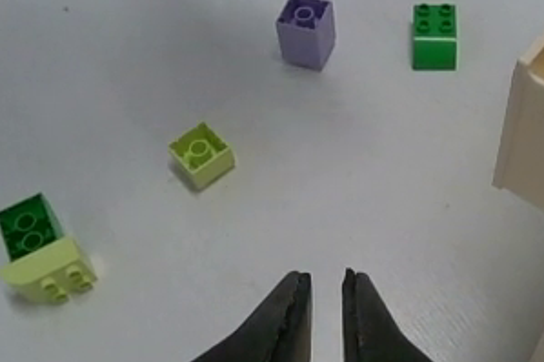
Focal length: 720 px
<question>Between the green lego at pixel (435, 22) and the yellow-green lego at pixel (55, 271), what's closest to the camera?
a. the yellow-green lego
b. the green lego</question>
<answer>a</answer>
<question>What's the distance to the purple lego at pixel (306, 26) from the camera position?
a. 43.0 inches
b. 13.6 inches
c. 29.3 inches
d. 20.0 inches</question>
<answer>d</answer>
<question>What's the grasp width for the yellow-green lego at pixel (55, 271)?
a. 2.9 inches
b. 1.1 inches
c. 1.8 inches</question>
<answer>c</answer>
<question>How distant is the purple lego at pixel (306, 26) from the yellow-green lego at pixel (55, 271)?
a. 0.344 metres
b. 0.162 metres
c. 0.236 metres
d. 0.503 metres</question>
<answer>c</answer>
